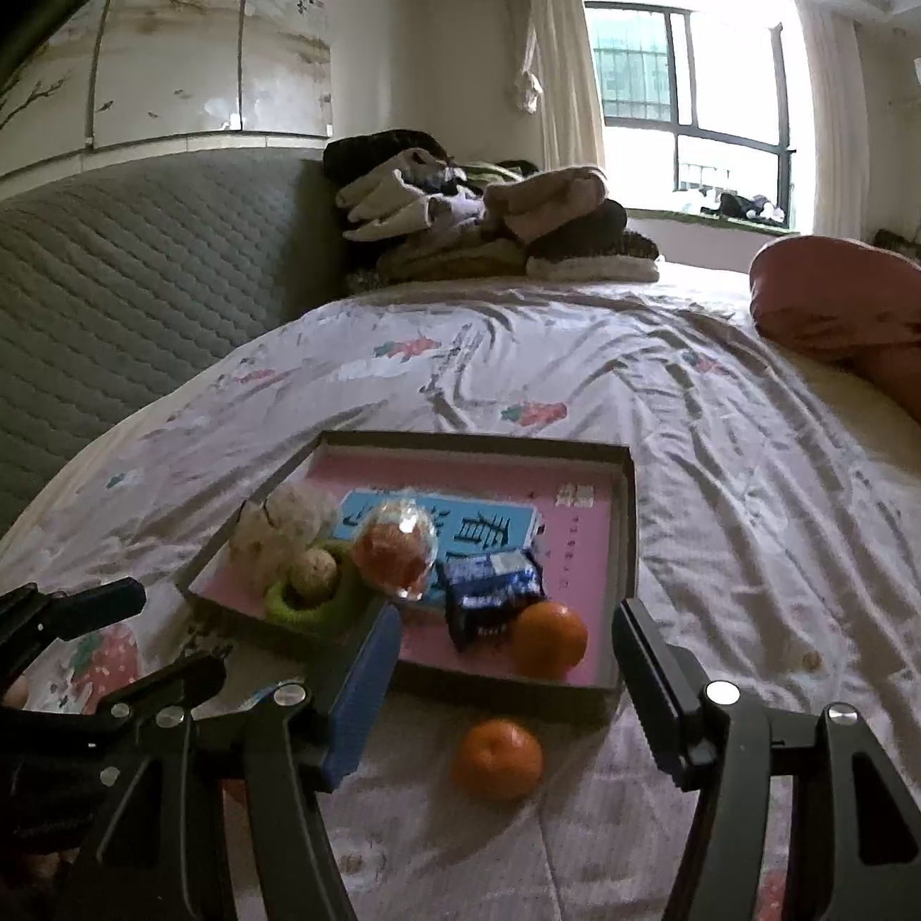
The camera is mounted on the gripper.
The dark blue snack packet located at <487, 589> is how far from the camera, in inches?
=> Close to 9.2 in.
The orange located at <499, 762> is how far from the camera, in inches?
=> Close to 6.3 in.
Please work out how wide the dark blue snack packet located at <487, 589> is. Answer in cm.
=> Around 5.5 cm across.
